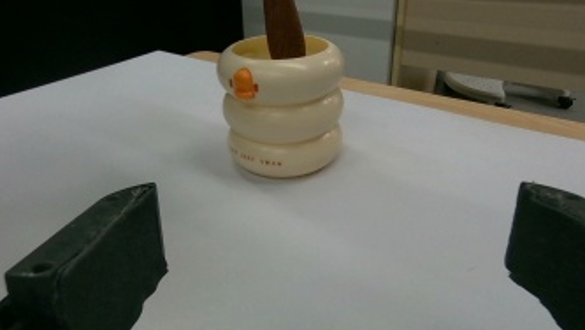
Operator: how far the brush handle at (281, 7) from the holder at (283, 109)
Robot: Roughly 7.9 cm.
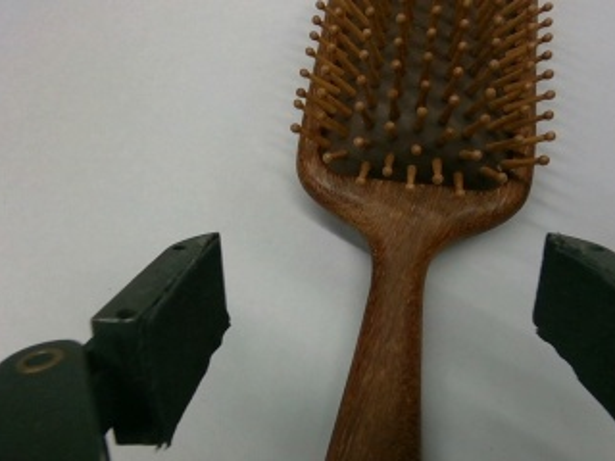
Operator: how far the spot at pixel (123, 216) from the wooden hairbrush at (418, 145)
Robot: Roughly 11.5 cm.
